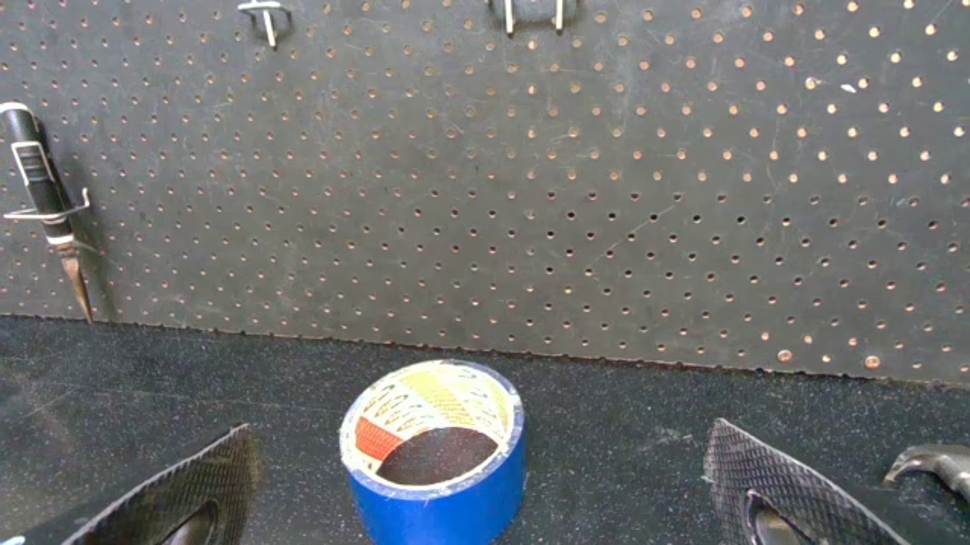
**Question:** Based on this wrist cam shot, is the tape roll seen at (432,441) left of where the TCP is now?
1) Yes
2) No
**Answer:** 1

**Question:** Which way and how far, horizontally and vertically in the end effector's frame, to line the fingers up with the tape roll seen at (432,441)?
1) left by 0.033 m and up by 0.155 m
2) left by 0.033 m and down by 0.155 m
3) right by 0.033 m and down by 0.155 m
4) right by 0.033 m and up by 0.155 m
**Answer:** 2

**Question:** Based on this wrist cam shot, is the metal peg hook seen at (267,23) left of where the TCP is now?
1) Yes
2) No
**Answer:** 1

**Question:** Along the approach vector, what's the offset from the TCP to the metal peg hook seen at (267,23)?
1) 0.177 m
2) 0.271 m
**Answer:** 2

